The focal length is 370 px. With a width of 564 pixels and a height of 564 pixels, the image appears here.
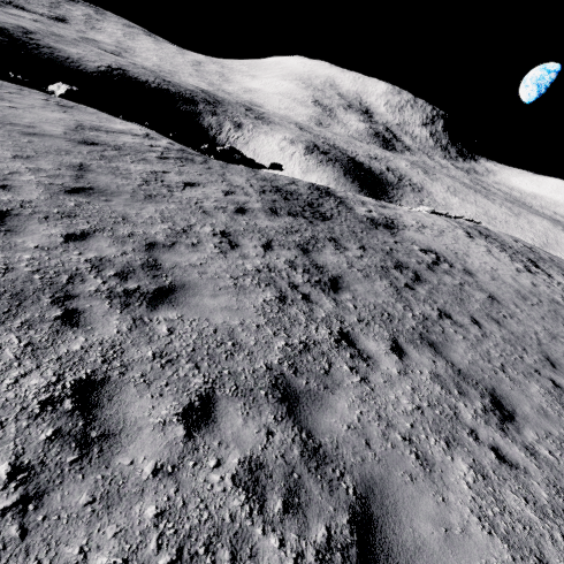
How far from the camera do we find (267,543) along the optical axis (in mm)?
2810

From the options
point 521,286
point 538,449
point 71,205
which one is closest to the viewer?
point 538,449

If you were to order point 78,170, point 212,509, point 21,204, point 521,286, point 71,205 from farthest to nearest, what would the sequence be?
point 521,286 > point 78,170 > point 71,205 > point 21,204 > point 212,509

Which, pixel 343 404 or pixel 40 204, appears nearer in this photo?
pixel 343 404

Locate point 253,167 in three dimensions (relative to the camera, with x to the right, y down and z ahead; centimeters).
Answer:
(-167, -713, 2335)

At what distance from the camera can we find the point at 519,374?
747 centimetres

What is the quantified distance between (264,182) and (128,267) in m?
10.7

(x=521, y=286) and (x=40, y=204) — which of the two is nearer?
(x=40, y=204)

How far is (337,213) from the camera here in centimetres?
1536

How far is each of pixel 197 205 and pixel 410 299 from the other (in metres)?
6.16

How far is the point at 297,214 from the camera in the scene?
12922mm

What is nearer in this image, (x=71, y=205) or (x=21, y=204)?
(x=21, y=204)

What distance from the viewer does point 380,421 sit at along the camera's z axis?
469cm

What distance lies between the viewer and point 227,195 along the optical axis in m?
12.1

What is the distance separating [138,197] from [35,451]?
7.26 meters

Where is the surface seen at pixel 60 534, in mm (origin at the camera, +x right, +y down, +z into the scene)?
(-1422, 1636, 2443)

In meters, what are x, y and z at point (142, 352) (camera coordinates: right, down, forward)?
(-1.58, 0.81, 4.31)

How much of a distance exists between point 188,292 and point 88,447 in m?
3.16

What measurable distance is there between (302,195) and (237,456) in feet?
45.6

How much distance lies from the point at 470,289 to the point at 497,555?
996 cm

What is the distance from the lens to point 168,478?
3032 mm

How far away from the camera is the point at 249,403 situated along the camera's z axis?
13.6 feet

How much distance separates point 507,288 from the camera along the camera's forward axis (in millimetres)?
14018
